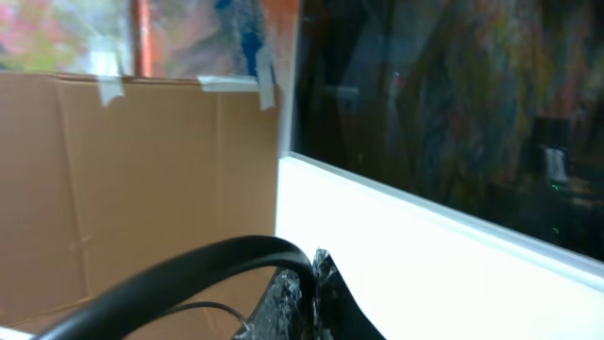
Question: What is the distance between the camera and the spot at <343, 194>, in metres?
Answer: 0.875 metres from the camera.

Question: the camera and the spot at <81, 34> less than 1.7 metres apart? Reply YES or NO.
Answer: YES

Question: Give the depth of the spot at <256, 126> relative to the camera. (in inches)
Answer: Close to 39.4 inches.

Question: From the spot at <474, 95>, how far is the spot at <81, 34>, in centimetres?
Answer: 87.3 centimetres or so.

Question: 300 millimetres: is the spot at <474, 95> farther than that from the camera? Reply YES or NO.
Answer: YES

